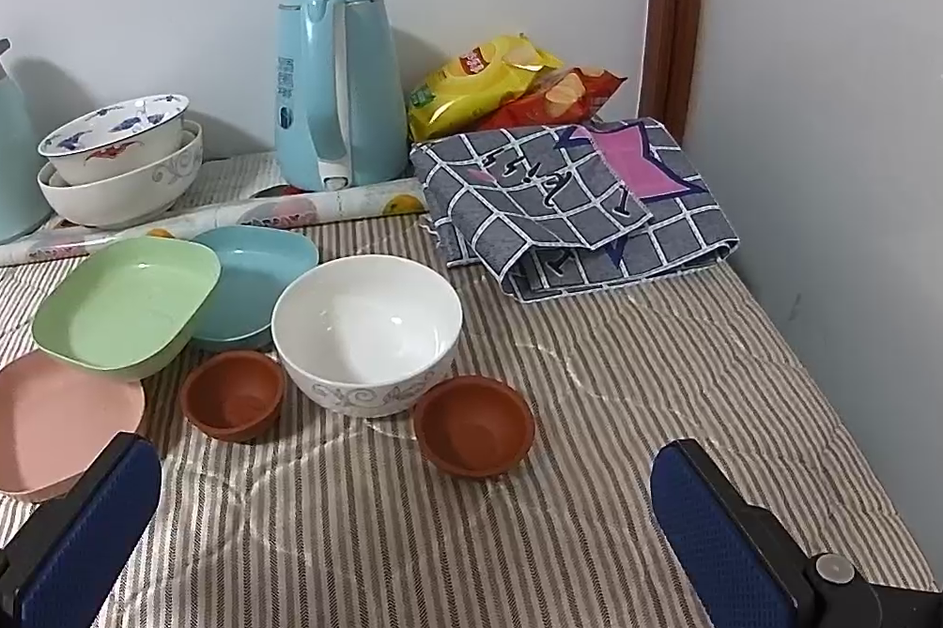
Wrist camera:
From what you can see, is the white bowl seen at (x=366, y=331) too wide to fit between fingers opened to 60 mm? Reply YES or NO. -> YES.
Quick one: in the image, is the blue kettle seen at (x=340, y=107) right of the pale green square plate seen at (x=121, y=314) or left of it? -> right
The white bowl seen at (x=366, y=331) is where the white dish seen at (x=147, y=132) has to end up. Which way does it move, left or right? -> right
